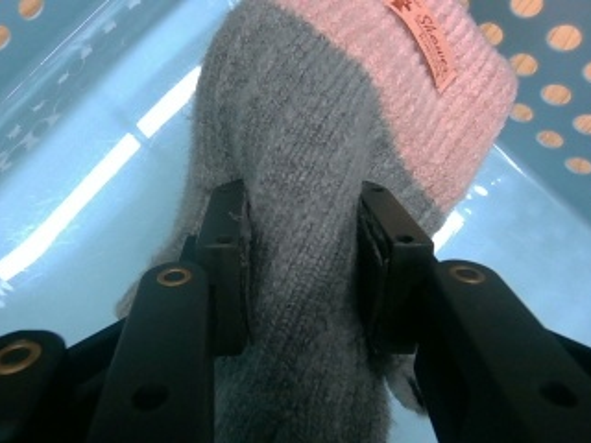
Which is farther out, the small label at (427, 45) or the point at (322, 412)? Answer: In terms of distance to the camera, between the small label at (427, 45) and the point at (322, 412) the larger belongs to the small label at (427, 45).
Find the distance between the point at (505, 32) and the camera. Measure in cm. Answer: The camera's distance to the point at (505, 32) comes out to 12.2 centimeters.
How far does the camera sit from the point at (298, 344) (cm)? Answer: The point at (298, 344) lies at roughly 8.5 centimeters from the camera.
